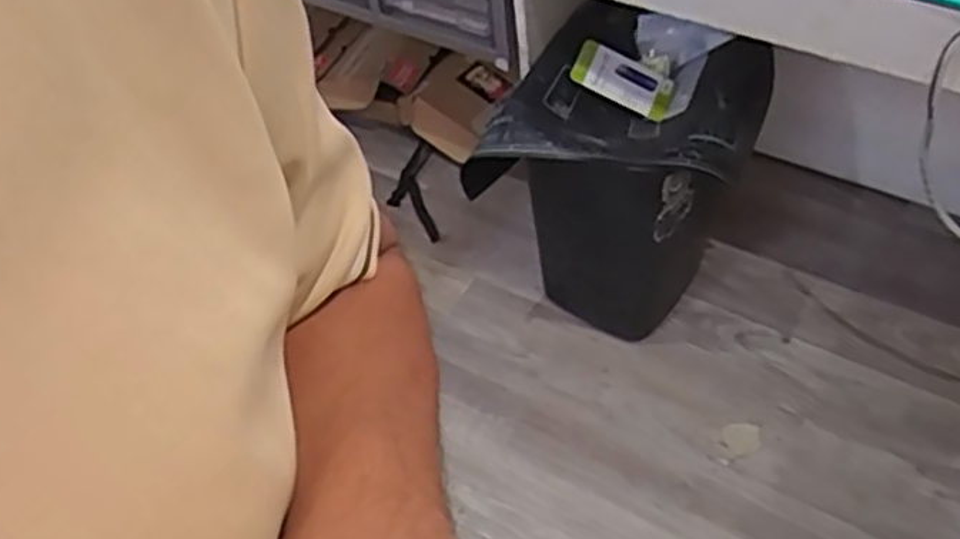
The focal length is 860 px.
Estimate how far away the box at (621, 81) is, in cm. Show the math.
Edges: (576, 56), (669, 103)
True size ≈ 16.3 cm
Apparent size = √((669 − 576)² + (103 − 56)²) = 104 px
Distance from the camera = focal length × true size / apparent size = 860 × 16.3 / 104 = 134.8 cm
